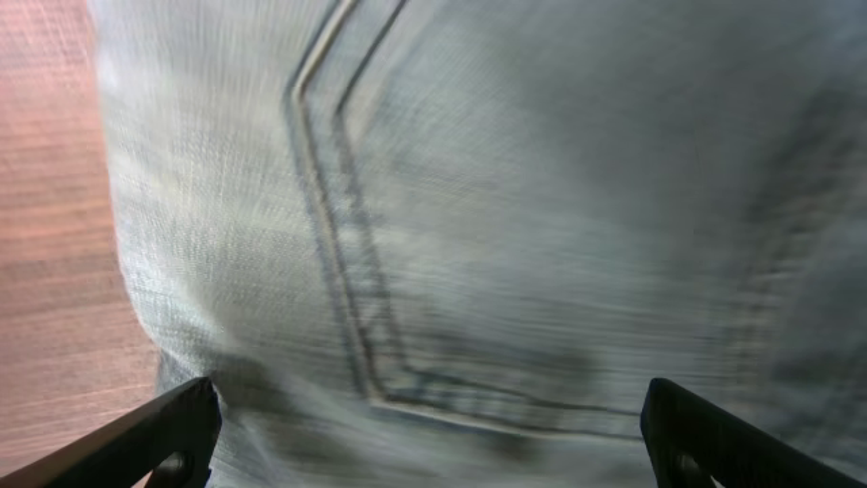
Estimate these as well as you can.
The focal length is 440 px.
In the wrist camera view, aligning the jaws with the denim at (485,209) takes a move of 1.4 cm right and 3.1 cm up.
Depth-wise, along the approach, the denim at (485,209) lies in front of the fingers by 3.5 cm.
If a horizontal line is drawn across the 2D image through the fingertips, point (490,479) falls below it.
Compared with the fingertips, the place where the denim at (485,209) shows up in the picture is higher.
